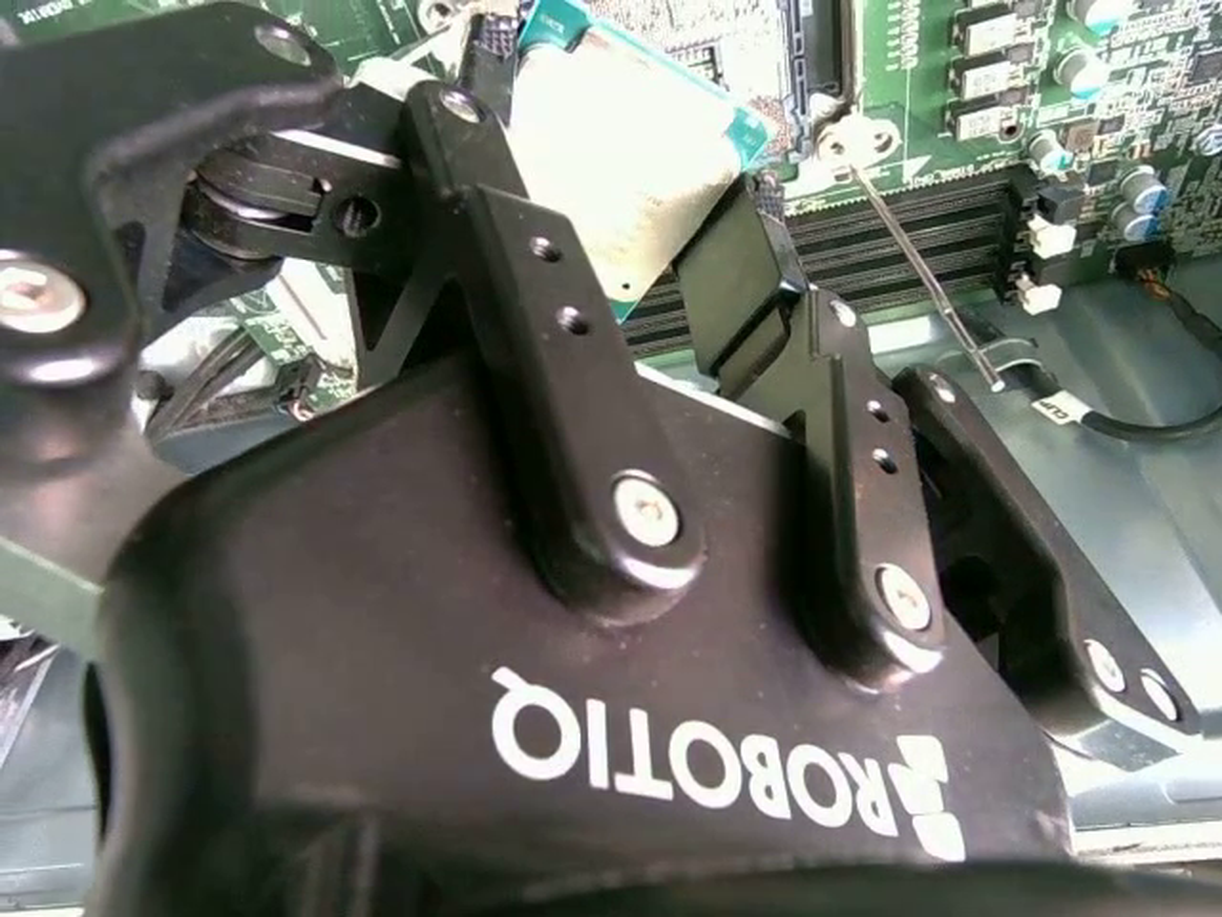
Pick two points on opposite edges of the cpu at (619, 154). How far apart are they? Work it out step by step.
Actual size ≈ 4.7 cm
Endpoints: (519, 64), (699, 226)
Size in pixels = sqrt((699 - 519)^2 + (226 - 64)^2) = 242 px
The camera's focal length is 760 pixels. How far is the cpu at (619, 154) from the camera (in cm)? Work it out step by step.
Distance from the camera = focal length * actual size / size in pixels = 760 * 4.7 / 242 = 14.8 cm
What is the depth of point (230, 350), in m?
0.261
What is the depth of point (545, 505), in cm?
6.9
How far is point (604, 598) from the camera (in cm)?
6.6
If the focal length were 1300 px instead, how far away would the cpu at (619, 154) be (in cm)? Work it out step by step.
Distance from the camera = focal length * actual size / size in pixels = 1300 * 4.7 / 242 = 25.2 cm
